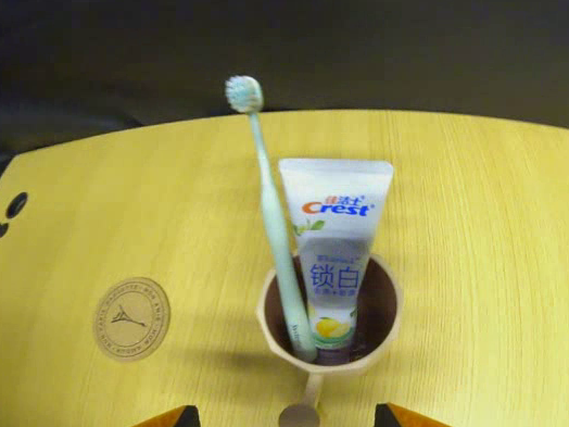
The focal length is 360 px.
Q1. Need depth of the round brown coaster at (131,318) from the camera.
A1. 29.9 cm

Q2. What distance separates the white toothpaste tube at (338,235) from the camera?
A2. 16.3 cm

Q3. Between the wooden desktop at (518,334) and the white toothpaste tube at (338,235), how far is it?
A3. 20.0 cm

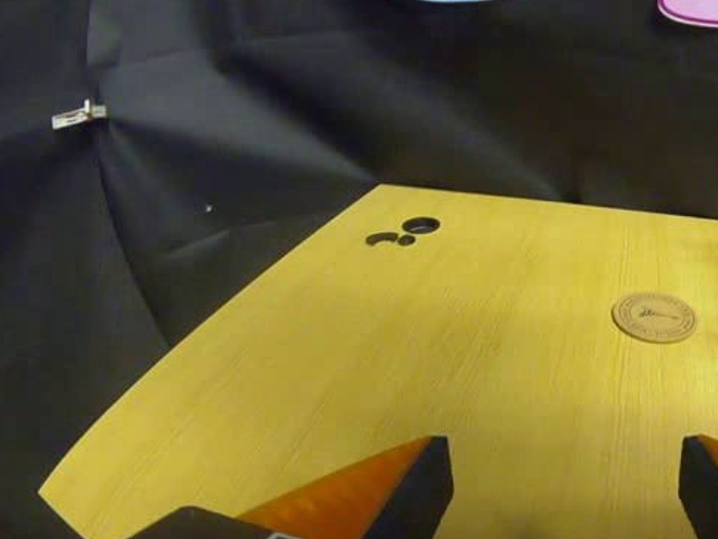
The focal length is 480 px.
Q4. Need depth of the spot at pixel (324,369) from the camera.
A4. 43.0 cm

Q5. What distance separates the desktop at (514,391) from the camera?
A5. 36.6 cm

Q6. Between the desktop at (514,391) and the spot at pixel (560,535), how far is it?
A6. 14.9 cm

